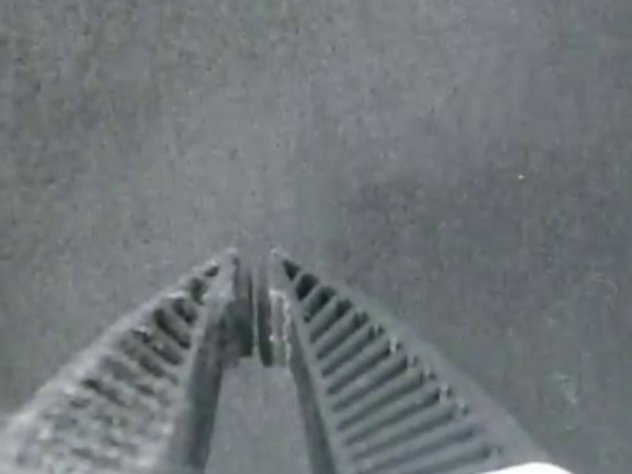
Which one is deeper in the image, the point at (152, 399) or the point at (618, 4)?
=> The point at (618, 4).
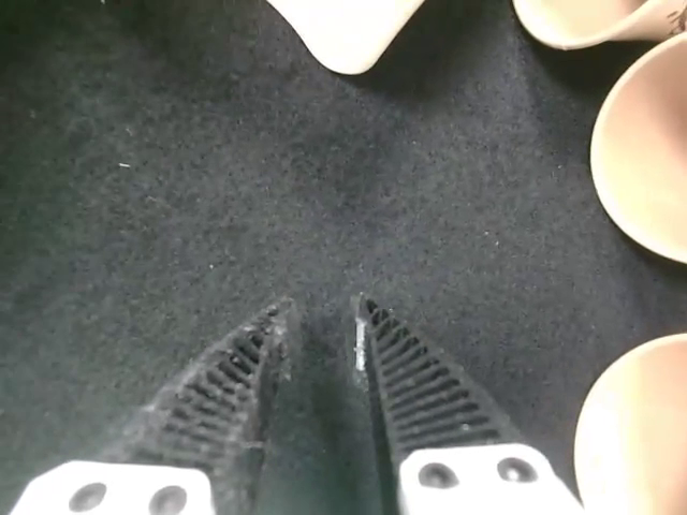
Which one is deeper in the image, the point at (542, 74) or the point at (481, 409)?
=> The point at (542, 74).
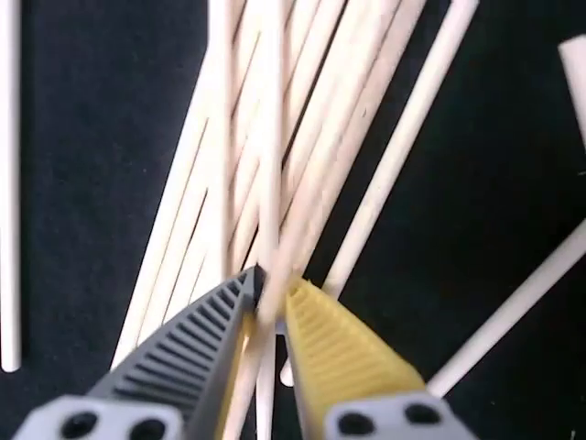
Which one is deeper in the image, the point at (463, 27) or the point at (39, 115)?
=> The point at (39, 115).
